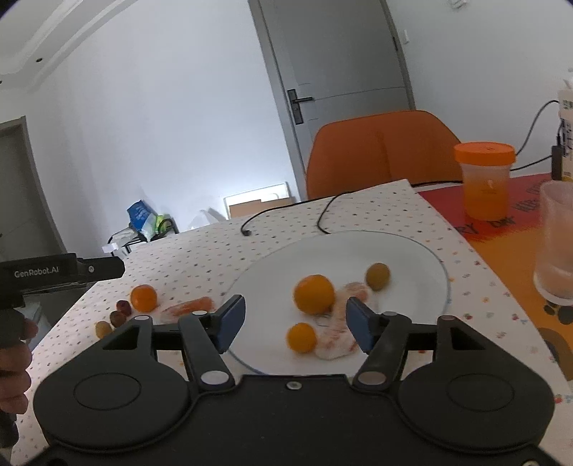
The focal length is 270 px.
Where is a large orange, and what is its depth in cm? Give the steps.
Location: (314, 293)
Opposite edges: (293, 295), (335, 295)
Size in pixels = 335 - 293 = 42 px
Physical size ≈ 3.9 cm
Depth = focal length * physical size / size in pixels = 270 * 3.9 / 42 = 25.1 cm
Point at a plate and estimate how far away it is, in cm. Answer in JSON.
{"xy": [404, 257], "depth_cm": 25.7}
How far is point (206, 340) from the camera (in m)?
0.075
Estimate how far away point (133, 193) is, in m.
1.853
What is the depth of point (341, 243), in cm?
31.0
